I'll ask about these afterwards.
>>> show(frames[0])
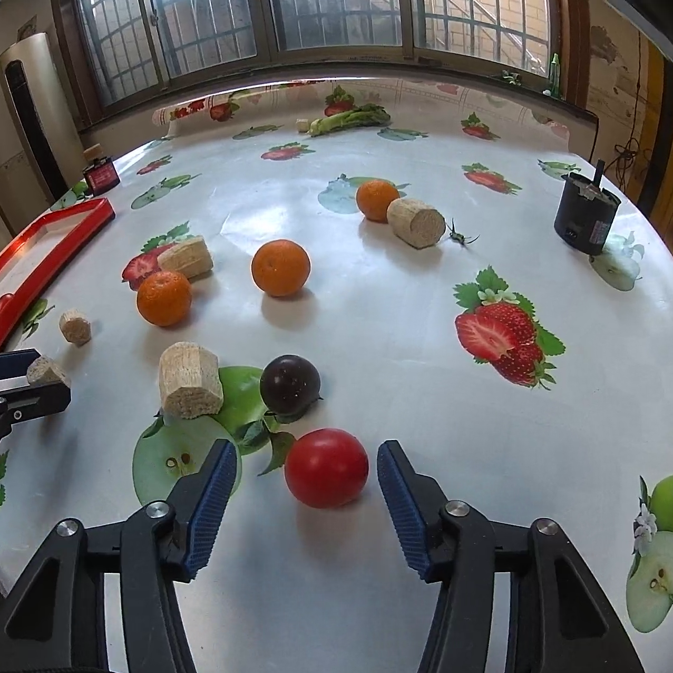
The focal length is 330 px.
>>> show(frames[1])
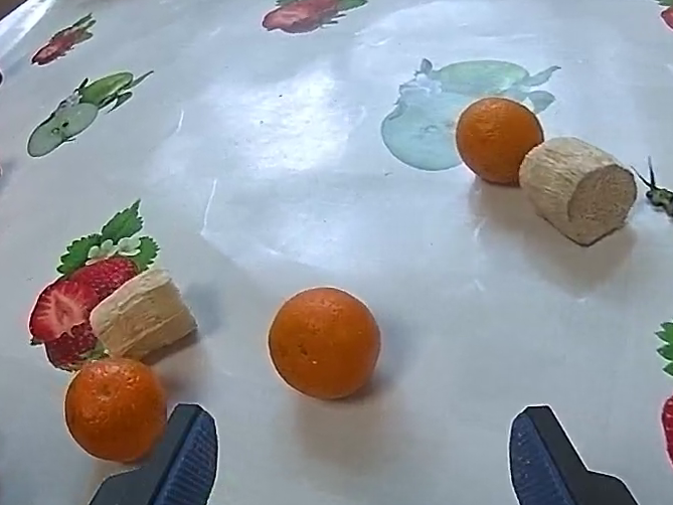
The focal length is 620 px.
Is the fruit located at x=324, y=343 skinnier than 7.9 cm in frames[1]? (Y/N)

Y

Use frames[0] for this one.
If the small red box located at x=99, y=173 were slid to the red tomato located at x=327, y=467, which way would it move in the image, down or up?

down

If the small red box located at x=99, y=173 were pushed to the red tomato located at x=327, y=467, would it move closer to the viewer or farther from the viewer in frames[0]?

closer

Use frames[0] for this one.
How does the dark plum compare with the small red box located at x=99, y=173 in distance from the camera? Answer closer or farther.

closer

